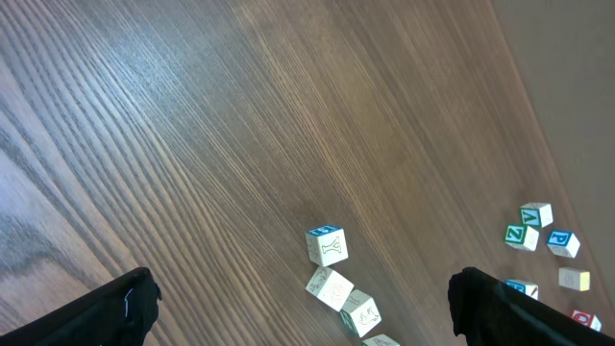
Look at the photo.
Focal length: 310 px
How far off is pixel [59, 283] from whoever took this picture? It's roughly 9.1 inches from the lens.
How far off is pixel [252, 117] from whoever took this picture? It's roughly 11.8 inches from the lens.
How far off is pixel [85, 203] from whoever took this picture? It's roughly 9.5 inches from the lens.
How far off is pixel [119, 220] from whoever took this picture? It's roughly 9.9 inches from the lens.
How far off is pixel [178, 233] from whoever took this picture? It's roughly 10.6 inches from the lens.
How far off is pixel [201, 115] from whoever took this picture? It's roughly 11.0 inches from the lens.
